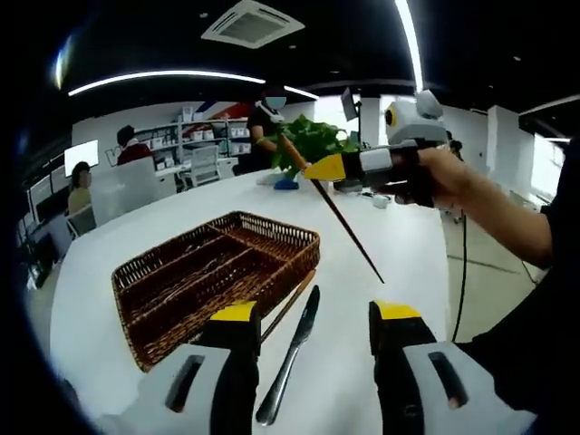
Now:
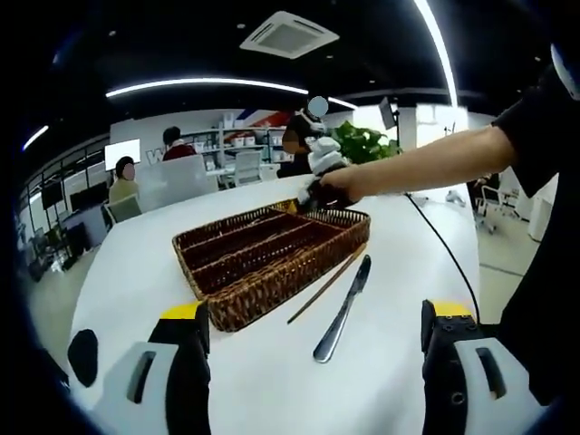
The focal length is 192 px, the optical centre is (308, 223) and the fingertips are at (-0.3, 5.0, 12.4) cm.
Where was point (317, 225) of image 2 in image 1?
[257, 252]
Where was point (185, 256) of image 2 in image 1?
[122, 299]
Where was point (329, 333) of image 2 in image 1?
[272, 393]
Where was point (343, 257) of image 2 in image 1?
[289, 291]
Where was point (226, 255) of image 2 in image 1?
[160, 297]
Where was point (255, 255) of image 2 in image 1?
[188, 297]
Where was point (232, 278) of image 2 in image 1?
[170, 325]
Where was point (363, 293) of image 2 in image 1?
[308, 340]
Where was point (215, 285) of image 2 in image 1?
[153, 338]
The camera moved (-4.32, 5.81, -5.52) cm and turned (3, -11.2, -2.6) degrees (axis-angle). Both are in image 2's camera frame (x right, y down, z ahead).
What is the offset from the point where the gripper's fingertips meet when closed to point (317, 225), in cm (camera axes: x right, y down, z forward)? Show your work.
In image 1: (257, 252)
Lens distortion: small
With the camera's turn undone = (257, 252) rotated by (-3, 11.2, 2.6) degrees = (294, 260)
Shift in y = 260 - 225 = 35 px
Pixels from centre = 260 - 223 = 37 px
Depth = (focal length · move down - pixels from centre · move ahead) / shift = (192 · 5.81 - 37 · (-5.52)) / 35 = (1115.52 - (-204.24)) / 35 = 1319.76 / 35 = 37.7 cm
Right of the camera = (x - centre x) · depth / focal length = (317 - 308) · 37.7 / 192 = 1.8 cm
Down from the camera = (y - centre y) · depth / focal length = (225 - 223) · 37.7 / 192 = 0.4 cm
From the fingertips = (right, down, depth) - fingertips = (1.8, 0.4, 37.7) - (-0.3, 5.0, 12.4) = (2.1, -4.6, 25.3) cm
Between the fingers? no
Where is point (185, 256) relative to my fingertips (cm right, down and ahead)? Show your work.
In image 1: (122, 299)
Lens distortion: too large to triangulate
Estimated depth ≈ 27.6 cm
Right of the camera ≈ -21.1 cm
Down from the camera ≈ 5.6 cm
From the fingertips = (right, down, depth) - fingertips = (-21.1, 5.6, 27.6) - (-0.3, 5.0, 12.4) = (-20.8, 0.6, 15.2) cm
Between the fingers? no
